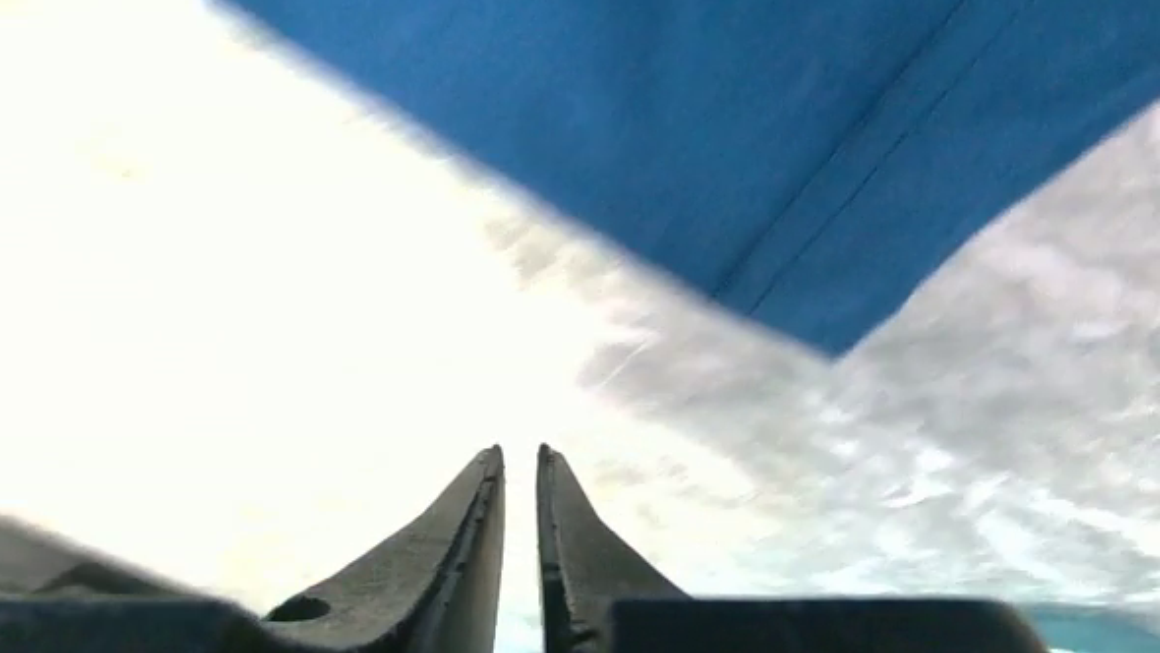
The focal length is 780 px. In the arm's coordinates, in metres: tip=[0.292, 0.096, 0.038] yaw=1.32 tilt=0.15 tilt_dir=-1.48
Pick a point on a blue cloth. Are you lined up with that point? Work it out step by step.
Blue cloth: at (787, 97)
Where the gripper would land: (537, 369)
Error right in the image ≈ 0.036 m
Error up in the image ≈ 0.068 m
Image right, in the arm's axes = (cos(yaw), sin(yaw)) = (cos(1.32), sin(1.32)) = (0.248, 0.969)
Image up, in the arm's axes = (-sin(yaw), cos(yaw)) = (-0.969, 0.248)
Move = error right × image right + error up × image up = 0.036 × (0.248, 0.969) + 0.068 × (-0.969, 0.248) = (-0.057, 0.052) m
Target = tip + move = (0.292, 0.096) + (-0.057, 0.052) = (0.235, 0.148) m
Length of the move = √((-0.057)² + 0.052²) = 0.077 m
Lined up (within 0.02 m)? 0.077 ≥ 0.02, so no
